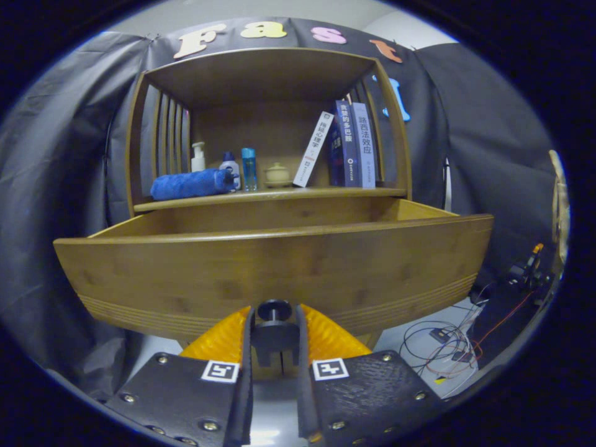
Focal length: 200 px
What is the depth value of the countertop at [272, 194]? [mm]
324
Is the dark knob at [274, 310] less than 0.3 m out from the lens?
yep
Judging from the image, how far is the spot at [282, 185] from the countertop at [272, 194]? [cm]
25.2
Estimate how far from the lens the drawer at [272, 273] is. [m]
0.135
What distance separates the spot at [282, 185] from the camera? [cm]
56.6
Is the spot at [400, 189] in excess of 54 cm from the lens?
nope
